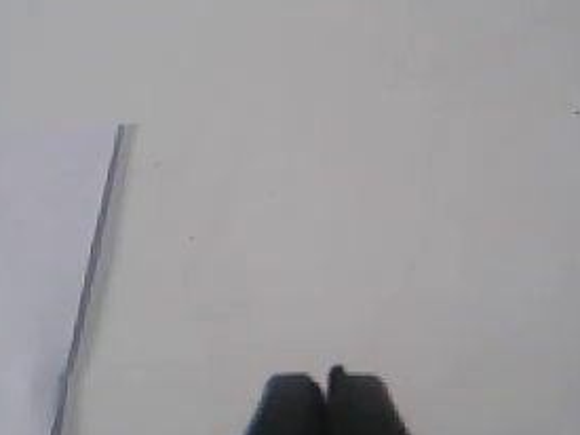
(1) At what distance from the camera does point (123, 167) appear in centimetres? Tell me briefly.
Solution: Measured from the camera, point (123, 167) is 34.4cm away.
(2) Which one is farther, camera-wise: point (557, 150) or point (471, 400)? Answer in a sentence.
Solution: In terms of distance to the camera, between point (557, 150) and point (471, 400) the larger belongs to point (557, 150).
(3) farther from camera: point (13, 176) or point (353, 243)? Answer in a sentence.
Solution: When point (13, 176) and point (353, 243) are compared by camera distance, the farther is point (13, 176).
